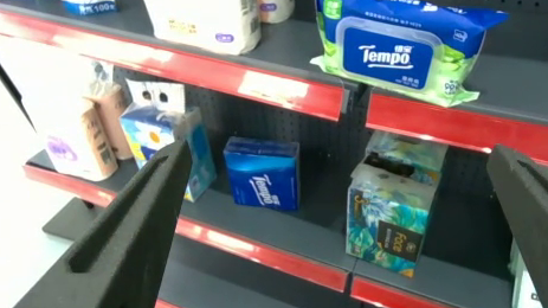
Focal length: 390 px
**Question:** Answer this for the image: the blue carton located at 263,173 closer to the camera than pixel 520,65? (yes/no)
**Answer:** No

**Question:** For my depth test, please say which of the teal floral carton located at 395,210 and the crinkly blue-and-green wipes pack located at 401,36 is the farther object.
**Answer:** The teal floral carton

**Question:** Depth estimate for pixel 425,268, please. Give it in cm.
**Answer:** Around 70.9 centimetres

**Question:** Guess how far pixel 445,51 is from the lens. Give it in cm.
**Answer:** Around 37.3 centimetres

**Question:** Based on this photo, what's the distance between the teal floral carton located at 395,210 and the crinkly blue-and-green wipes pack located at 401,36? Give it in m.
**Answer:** Around 0.306 metres

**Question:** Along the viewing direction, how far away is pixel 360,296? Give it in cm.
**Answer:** Around 71.5 centimetres

